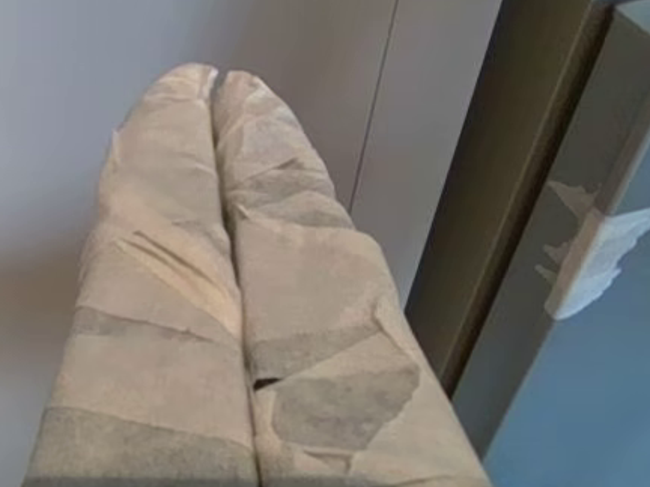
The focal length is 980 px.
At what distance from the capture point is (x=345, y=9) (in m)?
0.484

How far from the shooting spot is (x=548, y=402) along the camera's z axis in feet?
2.477

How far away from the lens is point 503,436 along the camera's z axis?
771 millimetres

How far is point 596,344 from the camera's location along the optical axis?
71.0 centimetres

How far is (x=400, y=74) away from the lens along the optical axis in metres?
0.545

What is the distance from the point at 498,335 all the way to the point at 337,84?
10.39 inches

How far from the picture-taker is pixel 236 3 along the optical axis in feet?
1.458

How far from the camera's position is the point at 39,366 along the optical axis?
58.9 cm

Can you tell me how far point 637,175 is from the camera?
21.92 inches

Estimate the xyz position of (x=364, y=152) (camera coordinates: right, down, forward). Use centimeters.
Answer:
(2.0, -5.4, 58.5)

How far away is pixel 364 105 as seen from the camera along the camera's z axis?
0.551 m

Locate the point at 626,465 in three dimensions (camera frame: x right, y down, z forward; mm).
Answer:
(258, 193, 962)

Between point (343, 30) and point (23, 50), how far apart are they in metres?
0.168

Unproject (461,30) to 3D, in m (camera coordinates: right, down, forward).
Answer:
(0.070, -0.115, 0.544)
